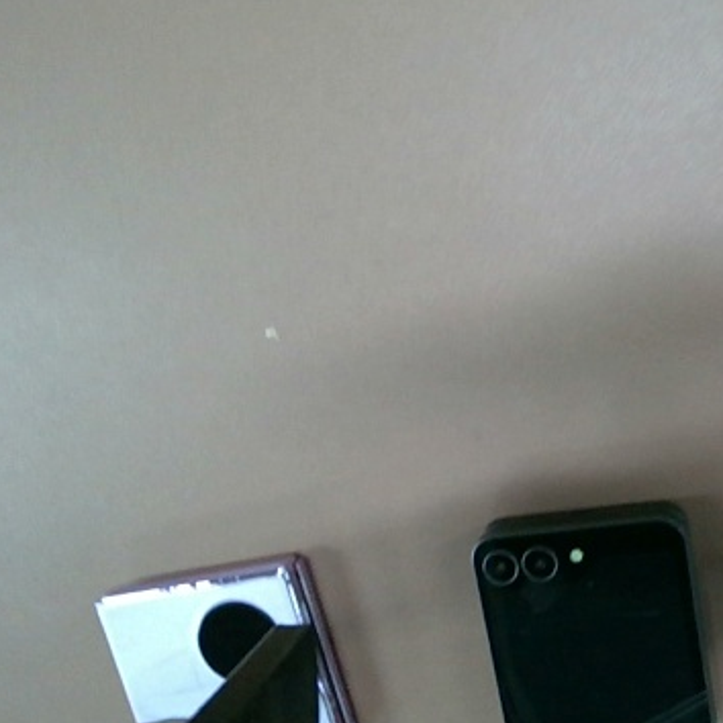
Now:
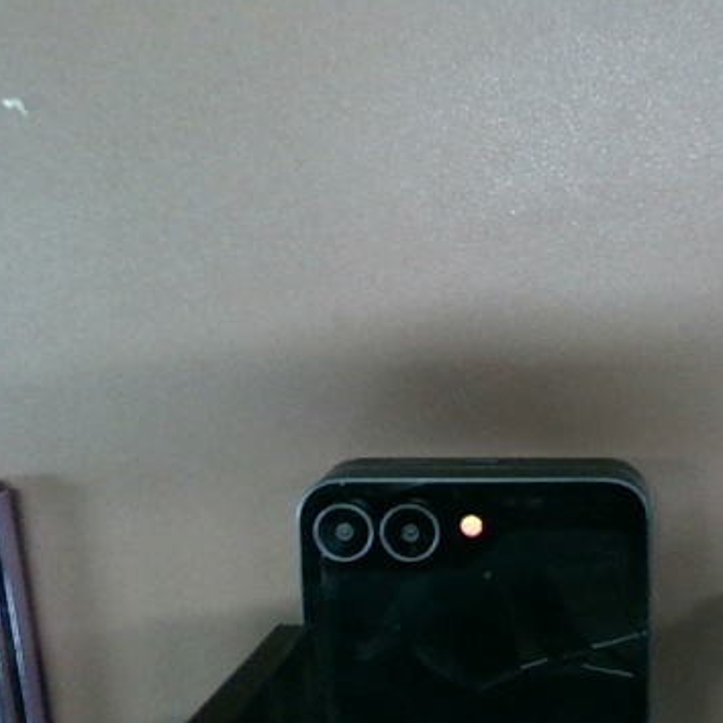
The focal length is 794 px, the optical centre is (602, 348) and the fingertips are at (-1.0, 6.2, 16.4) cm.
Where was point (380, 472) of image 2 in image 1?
[516, 527]
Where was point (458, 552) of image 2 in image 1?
[571, 572]
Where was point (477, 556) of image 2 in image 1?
[583, 573]
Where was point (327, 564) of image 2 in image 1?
[494, 588]
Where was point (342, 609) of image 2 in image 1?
[506, 611]
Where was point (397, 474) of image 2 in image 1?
[526, 527]
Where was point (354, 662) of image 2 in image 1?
[519, 642]
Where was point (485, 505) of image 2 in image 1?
[583, 541]
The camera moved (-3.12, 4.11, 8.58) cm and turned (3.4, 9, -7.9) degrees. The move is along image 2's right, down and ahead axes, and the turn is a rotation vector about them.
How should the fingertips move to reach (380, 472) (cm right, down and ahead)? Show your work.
Same point in image 1: (516, 527)
Lens distortion: small
With the camera's turn undone = (516, 527) rotated by (-3.4, -9, 7.9) degrees = (356, 561)
Parallax in y = 561 - 472 = 89 px
Pixels from centre = 561 - 348 = 213 px
Depth = (focal length · move down - pixels from centre · move ahead) / parallax = (794 · 4.11 - 213 · 8.58) / 89 = (3263.34 - 1827.54) / 89 = 1435.8 / 89 = 16.1 cm
Right of the camera = (x - centre x) · depth / focal length = (380 - 602) · 16.1 / 794 = -4.5 cm
Down from the camera = (y - centre y) · depth / focal length = (472 - 348) · 16.1 / 794 = 2.5 cm
Offset = (right, down, depth) - fingertips = (-4.5, 2.5, 16.1) - (-1.0, 6.2, 16.4) = (-3.5, -3.7, -0.3) cm
Between the fingers? no
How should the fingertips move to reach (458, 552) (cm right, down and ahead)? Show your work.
Same point in image 1: (571, 572)
Lens distortion: small
With the camera's turn undone = (571, 572) rotated by (-3.4, -9, 7.9) degrees = (407, 614)
Parallax in y = 614 - 552 = 62 px
Pixels from centre = 614 - 348 = 266 px
Depth = (focal length · move down - pixels from centre · move ahead) / parallax = (794 · 4.11 - 266 · 8.58) / 62 = (3263.34 - 2282.28) / 62 = 981.06 / 62 = 15.8 cm
Right of the camera = (x - centre x) · depth / focal length = (458 - 602) · 15.8 / 794 = -2.9 cm
Down from the camera = (y - centre y) · depth / focal length = (552 - 348) · 15.8 / 794 = 4.1 cm
Offset = (right, down, depth) - fingertips = (-2.9, 4.1, 15.8) - (-1.0, 6.2, 16.4) = (-1.9, -2.1, -0.6) cm
Between the fingers? no
